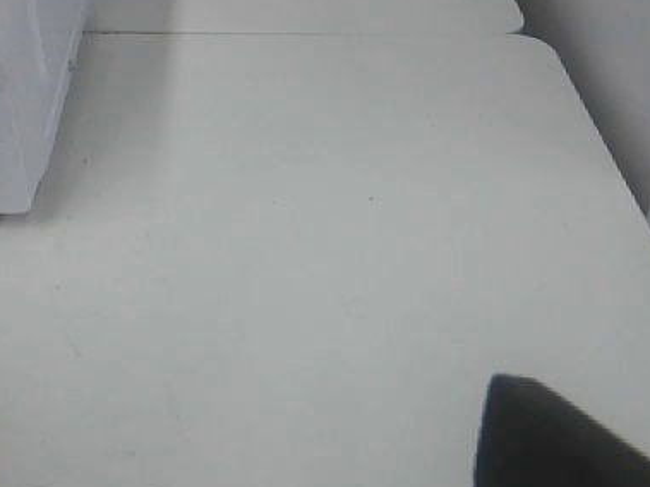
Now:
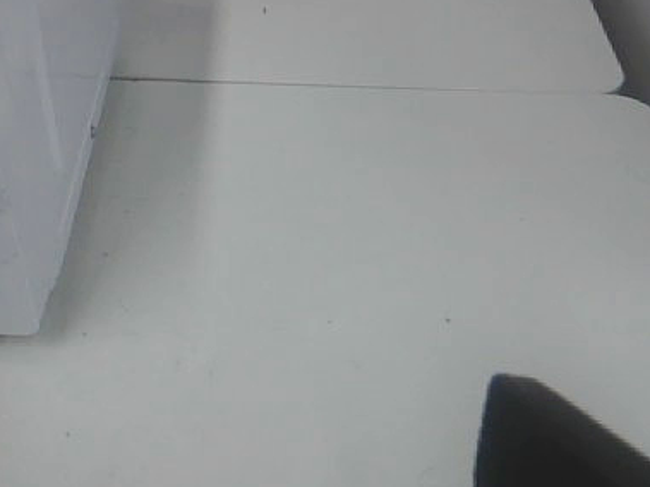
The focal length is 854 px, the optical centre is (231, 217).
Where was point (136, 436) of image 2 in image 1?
[115, 285]
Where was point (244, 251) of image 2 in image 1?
[203, 155]
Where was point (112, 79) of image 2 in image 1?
[85, 30]
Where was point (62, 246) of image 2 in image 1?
[48, 147]
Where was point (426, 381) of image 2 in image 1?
[354, 241]
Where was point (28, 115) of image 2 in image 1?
[20, 17]
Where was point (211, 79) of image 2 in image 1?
[172, 31]
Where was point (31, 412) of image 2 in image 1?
[27, 272]
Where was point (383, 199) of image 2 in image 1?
[320, 115]
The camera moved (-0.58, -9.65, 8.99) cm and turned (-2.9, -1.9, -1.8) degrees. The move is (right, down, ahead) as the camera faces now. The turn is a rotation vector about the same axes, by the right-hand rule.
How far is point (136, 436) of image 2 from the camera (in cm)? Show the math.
In image 1: (115, 285)
Lens distortion: small
Without the rotation = (115, 285) rotated by (2.9, 1.9, 1.8) degrees = (143, 238)
Parallax in y = 238 - 436 = -198 px
Pixels from centre = 238 - 217 = 21 px
Depth = (focal length · move down - pixels from centre · move ahead) / parallax = (854 · (-9.65) - 21 · 8.99) / (-198) = (-8241.1 - 188.79) / (-198) = -8429.89 / (-198) = 42.6 cm
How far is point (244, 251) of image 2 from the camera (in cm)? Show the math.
In image 1: (203, 155)
Lens distortion: small
Without the rotation = (203, 155) rotated by (2.9, 1.9, 1.8) degrees = (234, 111)
Parallax in y = 111 - 251 = -140 px
Pixels from centre = 111 - 217 = -106 px
Depth = (focal length · move down - pixels from centre · move ahead) / parallax = (854 · (-9.65) - (-106) · 8.99) / (-140) = (-8241.1 - (-952.94)) / (-140) = -7288.16 / (-140) = 52.1 cm
